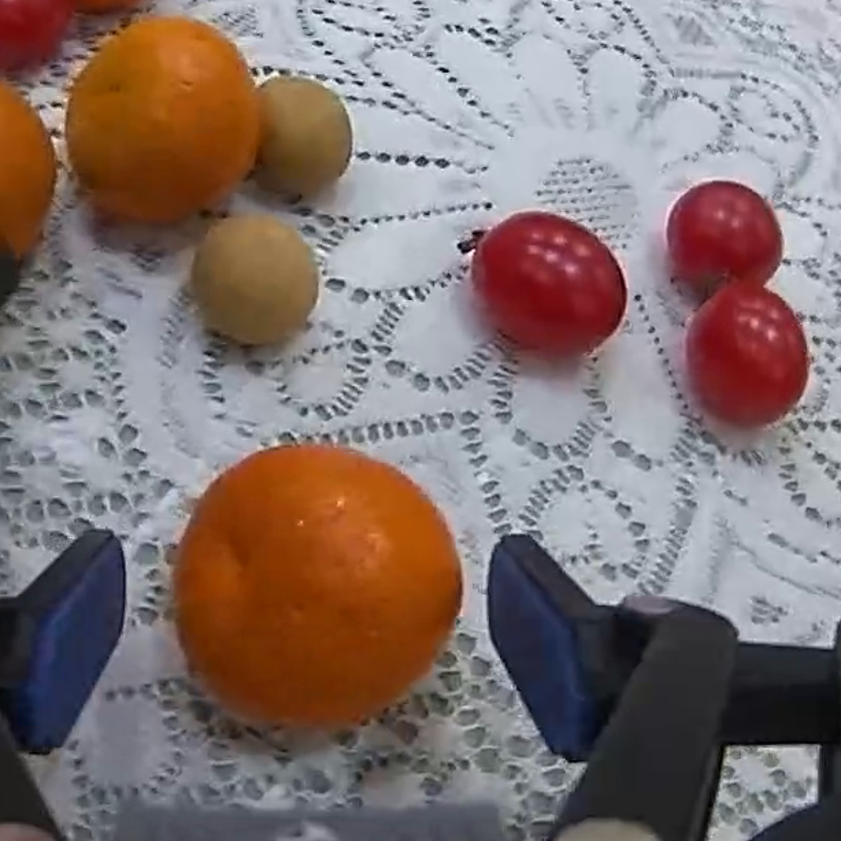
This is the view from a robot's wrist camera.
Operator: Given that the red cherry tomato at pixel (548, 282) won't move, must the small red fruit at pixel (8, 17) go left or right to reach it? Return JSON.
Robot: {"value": "right"}
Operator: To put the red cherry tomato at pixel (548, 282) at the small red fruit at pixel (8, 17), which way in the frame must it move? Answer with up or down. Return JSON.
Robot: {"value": "up"}
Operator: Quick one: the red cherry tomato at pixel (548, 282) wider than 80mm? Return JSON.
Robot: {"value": false}
